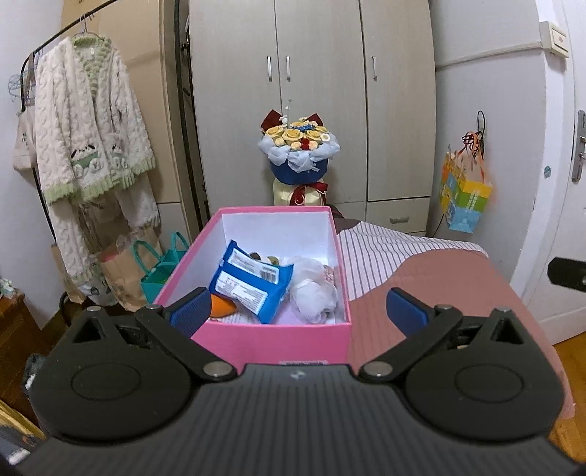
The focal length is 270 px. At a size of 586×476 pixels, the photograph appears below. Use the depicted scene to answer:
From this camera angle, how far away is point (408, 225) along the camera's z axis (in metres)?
1.308

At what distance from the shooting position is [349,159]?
1.142 meters

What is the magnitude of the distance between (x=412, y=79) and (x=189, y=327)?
125.8cm

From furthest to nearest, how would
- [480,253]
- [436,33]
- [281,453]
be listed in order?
1. [436,33]
2. [480,253]
3. [281,453]

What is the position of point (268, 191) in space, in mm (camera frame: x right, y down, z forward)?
(-119, -149, 1173)

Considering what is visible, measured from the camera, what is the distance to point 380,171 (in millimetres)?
1175

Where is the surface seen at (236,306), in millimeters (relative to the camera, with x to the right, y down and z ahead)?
(-93, 126, 406)

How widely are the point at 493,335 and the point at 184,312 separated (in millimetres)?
121

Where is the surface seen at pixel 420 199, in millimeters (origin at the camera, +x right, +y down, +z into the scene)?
(616, -132, 1250)

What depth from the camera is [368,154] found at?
3.730ft

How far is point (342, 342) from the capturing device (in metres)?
0.241

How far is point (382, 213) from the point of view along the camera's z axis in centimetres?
126.4

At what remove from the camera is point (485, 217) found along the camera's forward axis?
0.816m

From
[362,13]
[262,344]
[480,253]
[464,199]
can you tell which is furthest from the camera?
[362,13]

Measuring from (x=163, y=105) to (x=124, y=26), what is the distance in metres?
0.526

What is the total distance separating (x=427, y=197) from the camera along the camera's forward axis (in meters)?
1.249

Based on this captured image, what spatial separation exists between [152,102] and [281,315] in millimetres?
1178

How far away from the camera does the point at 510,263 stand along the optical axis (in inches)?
26.45

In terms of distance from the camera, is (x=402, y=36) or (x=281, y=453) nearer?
(x=281, y=453)

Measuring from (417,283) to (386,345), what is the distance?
0.158m

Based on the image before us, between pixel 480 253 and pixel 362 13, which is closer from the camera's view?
pixel 480 253

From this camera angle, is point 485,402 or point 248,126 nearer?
point 485,402

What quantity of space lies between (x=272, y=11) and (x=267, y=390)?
1201 millimetres
